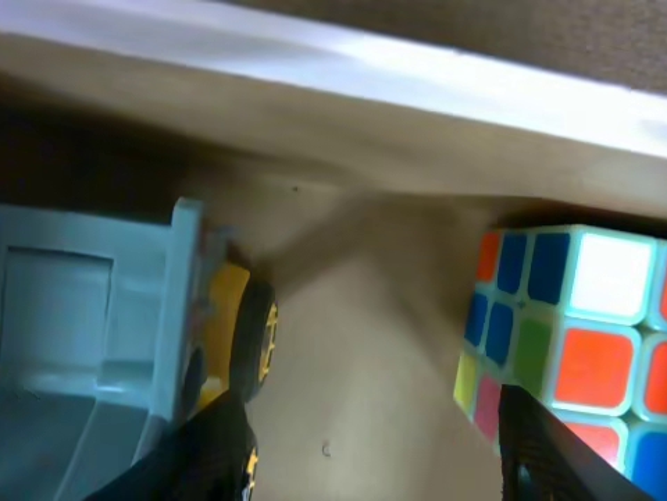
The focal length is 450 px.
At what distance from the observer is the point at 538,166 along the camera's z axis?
72mm

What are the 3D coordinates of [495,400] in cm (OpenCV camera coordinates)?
(4.2, 3.8, 11.4)

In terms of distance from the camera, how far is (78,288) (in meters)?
0.092

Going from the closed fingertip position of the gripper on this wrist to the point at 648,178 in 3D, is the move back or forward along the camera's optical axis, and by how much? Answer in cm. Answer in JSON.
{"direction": "back", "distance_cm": 2.8}

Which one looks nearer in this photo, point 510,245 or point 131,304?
point 131,304

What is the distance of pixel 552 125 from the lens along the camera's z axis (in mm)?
54

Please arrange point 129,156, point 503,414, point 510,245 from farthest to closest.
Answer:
point 129,156
point 510,245
point 503,414

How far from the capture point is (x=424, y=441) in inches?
5.88

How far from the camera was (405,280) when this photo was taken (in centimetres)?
14.8

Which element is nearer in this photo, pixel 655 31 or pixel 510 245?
pixel 510 245

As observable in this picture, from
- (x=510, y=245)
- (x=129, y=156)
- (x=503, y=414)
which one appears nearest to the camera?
(x=503, y=414)

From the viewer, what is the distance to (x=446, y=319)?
0.149m

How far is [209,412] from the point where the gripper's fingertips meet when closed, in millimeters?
31

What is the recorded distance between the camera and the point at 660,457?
9.0cm

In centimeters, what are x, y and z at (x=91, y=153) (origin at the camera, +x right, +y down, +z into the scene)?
(-7.7, -3.1, 14.7)

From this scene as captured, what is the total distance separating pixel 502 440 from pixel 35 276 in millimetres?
98

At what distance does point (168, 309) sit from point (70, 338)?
0.025m

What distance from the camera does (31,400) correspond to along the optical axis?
92mm

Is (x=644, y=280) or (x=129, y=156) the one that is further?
(x=129, y=156)

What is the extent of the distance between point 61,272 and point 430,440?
0.119 metres

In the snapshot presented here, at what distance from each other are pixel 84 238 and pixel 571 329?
101 mm

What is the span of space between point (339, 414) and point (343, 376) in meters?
0.013

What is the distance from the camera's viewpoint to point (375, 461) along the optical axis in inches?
5.90

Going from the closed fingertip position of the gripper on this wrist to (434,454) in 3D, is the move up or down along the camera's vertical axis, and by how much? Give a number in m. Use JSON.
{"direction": "down", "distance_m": 0.034}

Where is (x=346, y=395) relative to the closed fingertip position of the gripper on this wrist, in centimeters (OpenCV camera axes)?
(-0.1, 1.4, 5.5)

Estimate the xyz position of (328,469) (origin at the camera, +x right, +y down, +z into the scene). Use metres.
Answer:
(-0.001, 0.073, 0.150)

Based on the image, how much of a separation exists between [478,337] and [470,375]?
1.2 cm
